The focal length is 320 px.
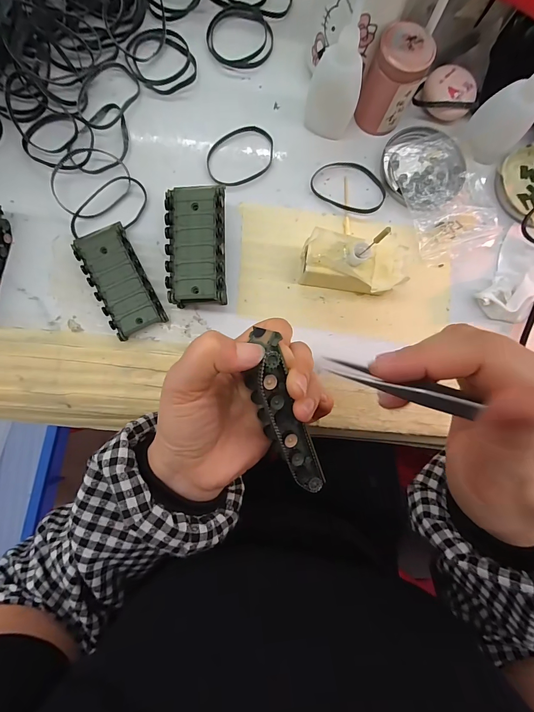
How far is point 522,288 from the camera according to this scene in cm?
27.8

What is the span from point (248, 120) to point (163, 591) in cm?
50.3

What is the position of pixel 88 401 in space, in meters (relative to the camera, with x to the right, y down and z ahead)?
(-0.146, 0.037, 0.265)

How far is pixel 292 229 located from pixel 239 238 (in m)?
0.050

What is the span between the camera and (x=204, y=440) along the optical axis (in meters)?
0.183

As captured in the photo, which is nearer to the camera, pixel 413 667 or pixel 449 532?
pixel 449 532

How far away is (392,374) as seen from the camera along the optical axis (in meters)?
0.139

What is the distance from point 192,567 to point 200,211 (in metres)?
0.391

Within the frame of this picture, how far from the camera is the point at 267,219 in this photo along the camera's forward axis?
0.299m

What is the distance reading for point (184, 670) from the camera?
0.340 m

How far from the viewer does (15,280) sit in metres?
0.279

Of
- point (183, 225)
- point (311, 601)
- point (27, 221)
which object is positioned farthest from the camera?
point (311, 601)

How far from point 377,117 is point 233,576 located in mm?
519

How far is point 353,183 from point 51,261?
0.924 feet

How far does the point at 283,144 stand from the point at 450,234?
177 millimetres

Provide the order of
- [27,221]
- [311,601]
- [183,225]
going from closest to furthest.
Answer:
[183,225]
[27,221]
[311,601]

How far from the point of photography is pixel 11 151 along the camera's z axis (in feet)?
0.950

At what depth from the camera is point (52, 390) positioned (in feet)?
0.865

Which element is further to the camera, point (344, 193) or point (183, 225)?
point (344, 193)

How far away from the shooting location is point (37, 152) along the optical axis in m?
0.287

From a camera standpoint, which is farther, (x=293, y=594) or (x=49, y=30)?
(x=293, y=594)

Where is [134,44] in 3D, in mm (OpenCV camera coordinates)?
(-124, -292, 303)

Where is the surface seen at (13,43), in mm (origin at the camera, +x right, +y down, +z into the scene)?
(-218, -269, 279)
